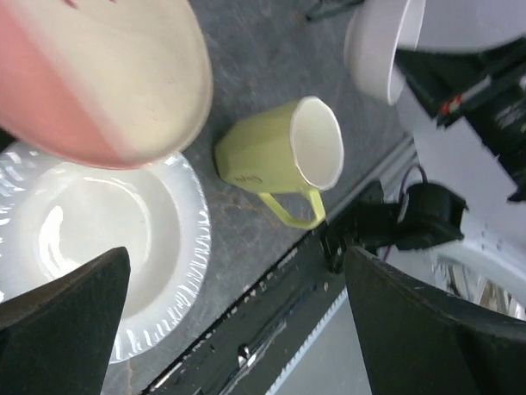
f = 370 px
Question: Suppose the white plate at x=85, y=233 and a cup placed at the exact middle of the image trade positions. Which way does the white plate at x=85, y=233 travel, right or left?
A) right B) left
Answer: A) right

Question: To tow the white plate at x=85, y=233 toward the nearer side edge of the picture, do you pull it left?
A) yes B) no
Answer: A) yes

